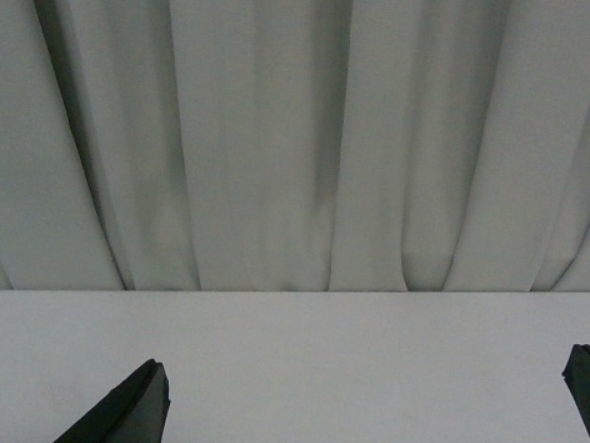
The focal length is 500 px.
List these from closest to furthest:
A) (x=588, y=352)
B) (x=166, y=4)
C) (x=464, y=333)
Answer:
1. (x=588, y=352)
2. (x=166, y=4)
3. (x=464, y=333)

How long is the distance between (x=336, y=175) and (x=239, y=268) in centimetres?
15.1

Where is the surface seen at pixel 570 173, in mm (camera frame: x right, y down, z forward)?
(256, -45, 457)

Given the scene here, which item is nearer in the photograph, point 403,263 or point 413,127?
point 413,127

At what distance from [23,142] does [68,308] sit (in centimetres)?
18.7

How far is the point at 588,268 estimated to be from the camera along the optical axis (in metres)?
0.521

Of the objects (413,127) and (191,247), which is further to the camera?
(191,247)

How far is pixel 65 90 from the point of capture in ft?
1.512

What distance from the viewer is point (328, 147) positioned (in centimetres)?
47.0

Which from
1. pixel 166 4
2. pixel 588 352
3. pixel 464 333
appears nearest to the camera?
pixel 588 352

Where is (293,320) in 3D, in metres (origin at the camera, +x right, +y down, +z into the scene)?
(-0.002, 0.104, 0.516)

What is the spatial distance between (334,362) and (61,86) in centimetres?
35.5

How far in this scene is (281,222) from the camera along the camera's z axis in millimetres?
507

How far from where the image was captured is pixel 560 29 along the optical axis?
389 millimetres

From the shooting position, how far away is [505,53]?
404mm

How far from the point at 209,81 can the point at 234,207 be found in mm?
125

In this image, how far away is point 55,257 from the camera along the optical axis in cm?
54.9

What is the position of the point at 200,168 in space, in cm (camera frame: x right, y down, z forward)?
(-8.8, -4.9, 47.1)

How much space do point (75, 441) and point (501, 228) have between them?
482 mm

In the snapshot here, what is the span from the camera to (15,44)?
16.50 inches

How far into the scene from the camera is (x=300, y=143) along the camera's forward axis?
46.1cm

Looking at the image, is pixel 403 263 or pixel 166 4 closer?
pixel 166 4

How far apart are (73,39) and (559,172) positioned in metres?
0.439
